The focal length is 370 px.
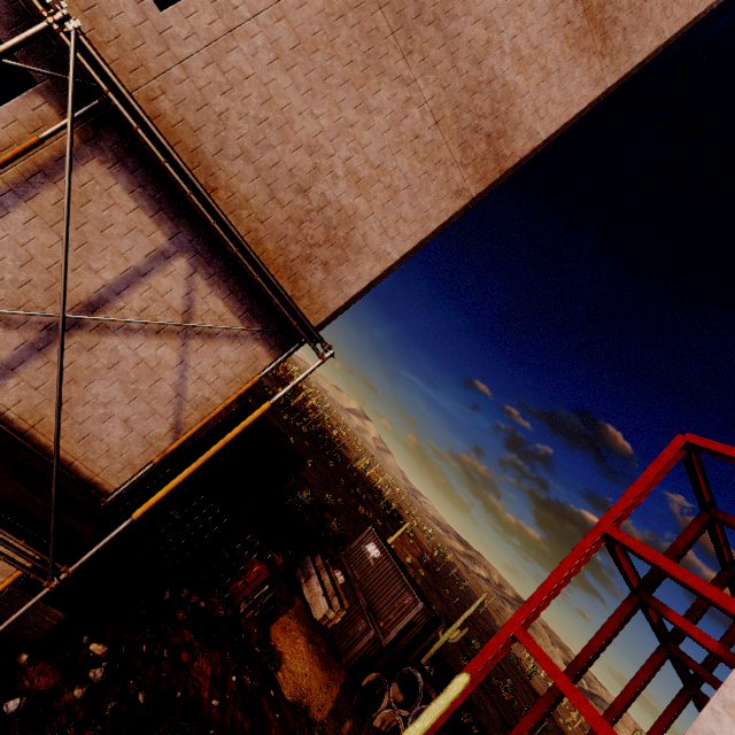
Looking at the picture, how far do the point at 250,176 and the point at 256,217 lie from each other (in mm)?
591

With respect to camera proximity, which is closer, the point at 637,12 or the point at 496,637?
the point at 637,12

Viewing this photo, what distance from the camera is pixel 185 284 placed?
5570mm

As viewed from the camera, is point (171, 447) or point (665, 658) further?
point (665, 658)

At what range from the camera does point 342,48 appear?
5715 millimetres

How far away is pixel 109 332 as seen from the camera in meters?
5.34

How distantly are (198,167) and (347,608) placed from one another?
2153cm

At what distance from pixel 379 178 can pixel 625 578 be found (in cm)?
1457

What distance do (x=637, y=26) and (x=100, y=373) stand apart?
12.2 metres

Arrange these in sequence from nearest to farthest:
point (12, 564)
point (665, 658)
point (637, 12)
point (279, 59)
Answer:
point (12, 564) < point (279, 59) < point (637, 12) < point (665, 658)

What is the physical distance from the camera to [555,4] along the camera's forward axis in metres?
6.86

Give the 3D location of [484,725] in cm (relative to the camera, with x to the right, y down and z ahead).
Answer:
(1380, 4234, 4350)

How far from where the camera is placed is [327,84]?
574 cm

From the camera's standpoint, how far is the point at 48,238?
4883 millimetres

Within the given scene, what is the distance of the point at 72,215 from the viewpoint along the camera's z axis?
194 inches

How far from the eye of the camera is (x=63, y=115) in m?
4.70

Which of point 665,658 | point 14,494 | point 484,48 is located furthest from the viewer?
point 665,658

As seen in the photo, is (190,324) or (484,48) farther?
(484,48)

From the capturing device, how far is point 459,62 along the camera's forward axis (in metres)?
6.43

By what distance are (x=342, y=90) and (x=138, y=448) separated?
257 inches

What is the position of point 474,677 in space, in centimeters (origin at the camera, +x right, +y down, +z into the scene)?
(303, 872, 1036)

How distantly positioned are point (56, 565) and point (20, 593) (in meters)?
5.09

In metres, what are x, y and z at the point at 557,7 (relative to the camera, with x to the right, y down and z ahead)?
(3.57, -6.75, 6.89)
